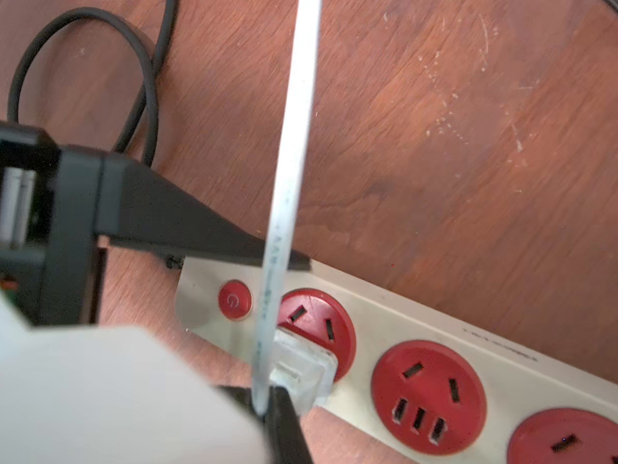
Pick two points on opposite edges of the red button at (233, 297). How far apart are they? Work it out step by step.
Actual size ≈ 1.6 cm
Edge pixels: (228, 281), (241, 319)
Size in the image = √((241 − 228)² + (319 − 281)²) = 40 px
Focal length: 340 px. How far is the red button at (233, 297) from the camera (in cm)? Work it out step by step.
Distance = focal length × actual size ÷ size in the image = 340 × 1.6 ÷ 40 = 13.6 cm
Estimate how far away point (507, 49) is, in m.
0.155
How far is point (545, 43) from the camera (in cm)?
15.1
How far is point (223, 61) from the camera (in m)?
0.205
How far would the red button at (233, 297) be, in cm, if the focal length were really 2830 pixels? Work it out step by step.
Distance = focal length × actual size ÷ size in the image = 2830 × 1.6 ÷ 40 = 113.2 cm
